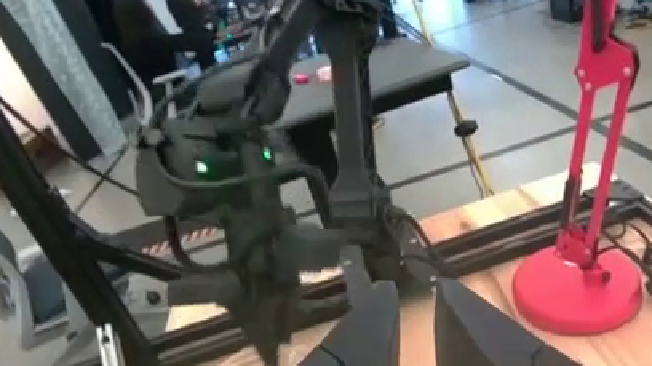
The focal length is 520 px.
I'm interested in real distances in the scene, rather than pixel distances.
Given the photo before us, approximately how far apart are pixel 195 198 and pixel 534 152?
282.1 centimetres

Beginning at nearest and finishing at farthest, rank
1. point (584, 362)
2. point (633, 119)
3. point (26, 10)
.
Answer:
point (584, 362) → point (633, 119) → point (26, 10)

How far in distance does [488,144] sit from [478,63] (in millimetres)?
1905

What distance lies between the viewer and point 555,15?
5276 millimetres

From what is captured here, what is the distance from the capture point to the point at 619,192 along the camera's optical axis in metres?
0.73

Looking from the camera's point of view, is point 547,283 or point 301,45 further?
point 547,283

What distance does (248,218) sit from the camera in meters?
0.45

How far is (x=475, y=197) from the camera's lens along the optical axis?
8.611ft

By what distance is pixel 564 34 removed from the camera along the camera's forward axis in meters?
4.73

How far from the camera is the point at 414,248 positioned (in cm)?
72.0

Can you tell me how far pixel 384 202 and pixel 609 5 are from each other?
0.35 meters

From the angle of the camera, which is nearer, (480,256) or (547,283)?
(547,283)

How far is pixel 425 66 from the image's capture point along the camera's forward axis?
47.76 inches

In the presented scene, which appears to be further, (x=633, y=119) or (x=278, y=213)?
(x=633, y=119)

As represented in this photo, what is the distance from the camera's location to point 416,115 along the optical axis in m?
3.96

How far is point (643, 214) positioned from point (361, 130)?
0.42 meters

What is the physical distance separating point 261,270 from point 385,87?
785mm

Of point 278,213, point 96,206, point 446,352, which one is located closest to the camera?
point 446,352

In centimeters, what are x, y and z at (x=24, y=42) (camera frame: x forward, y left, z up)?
(467.5, 254.8, 118.8)

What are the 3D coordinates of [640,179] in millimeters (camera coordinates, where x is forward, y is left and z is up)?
(2281, -1455, 16)

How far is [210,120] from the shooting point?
448mm

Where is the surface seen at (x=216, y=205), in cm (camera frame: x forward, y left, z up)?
(43.7, 8.9, -1.9)

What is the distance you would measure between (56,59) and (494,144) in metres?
3.85
